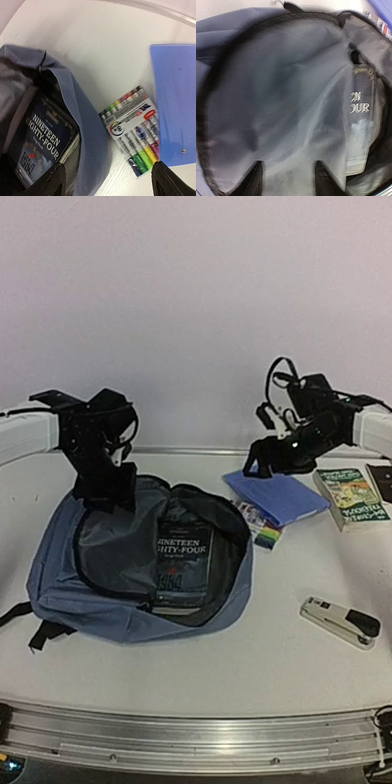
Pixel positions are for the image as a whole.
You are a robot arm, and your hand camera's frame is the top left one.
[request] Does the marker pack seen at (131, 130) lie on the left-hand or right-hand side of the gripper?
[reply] right
